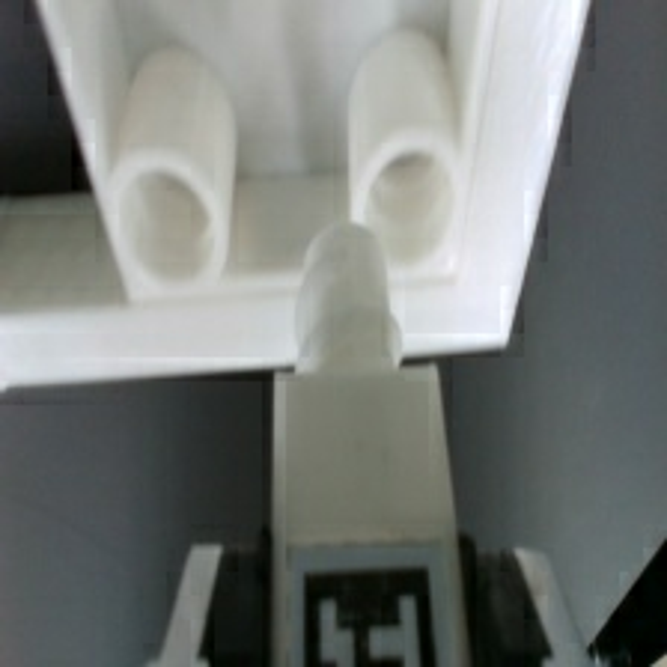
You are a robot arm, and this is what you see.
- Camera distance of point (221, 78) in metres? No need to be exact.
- 0.14 m.
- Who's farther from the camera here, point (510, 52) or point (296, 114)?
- Point (296, 114).
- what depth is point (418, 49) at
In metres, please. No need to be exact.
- 0.13 m.
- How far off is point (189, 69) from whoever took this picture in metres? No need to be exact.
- 0.14 m.
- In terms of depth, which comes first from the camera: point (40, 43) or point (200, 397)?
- Point (40, 43).
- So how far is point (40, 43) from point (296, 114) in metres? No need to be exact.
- 0.08 m.
